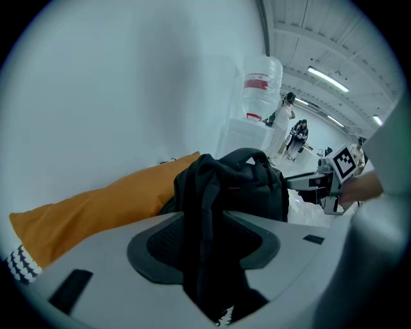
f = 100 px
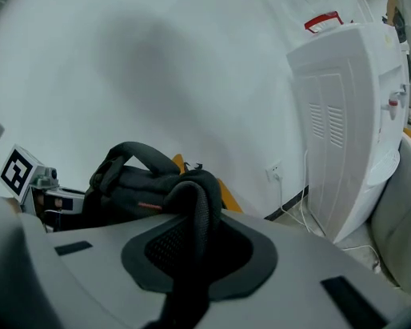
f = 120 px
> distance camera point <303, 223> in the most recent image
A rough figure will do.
63 centimetres
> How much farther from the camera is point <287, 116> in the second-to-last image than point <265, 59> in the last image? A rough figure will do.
113 centimetres
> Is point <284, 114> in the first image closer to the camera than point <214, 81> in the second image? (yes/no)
no
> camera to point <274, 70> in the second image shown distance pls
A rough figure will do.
34 centimetres
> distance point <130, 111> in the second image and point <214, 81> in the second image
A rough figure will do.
28 centimetres
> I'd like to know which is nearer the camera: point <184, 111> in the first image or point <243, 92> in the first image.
point <184, 111> in the first image
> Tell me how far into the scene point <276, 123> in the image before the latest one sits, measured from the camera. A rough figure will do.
160 centimetres
